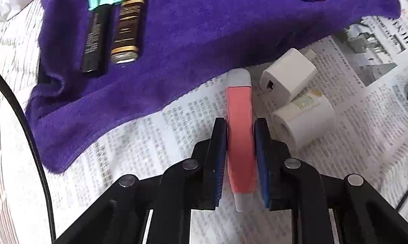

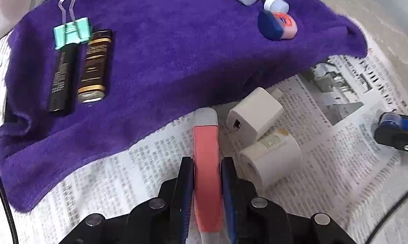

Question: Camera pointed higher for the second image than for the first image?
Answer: Yes

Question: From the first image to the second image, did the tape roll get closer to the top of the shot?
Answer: No

